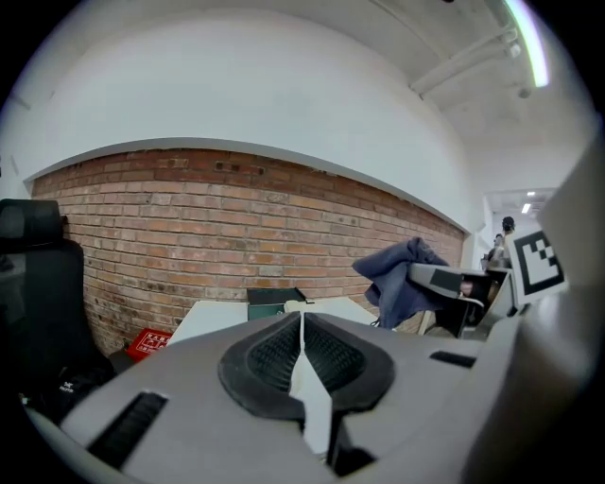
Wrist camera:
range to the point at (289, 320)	0.092 meters
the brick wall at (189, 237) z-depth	0.543 meters
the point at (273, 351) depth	0.071 meters
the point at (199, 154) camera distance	0.522 meters
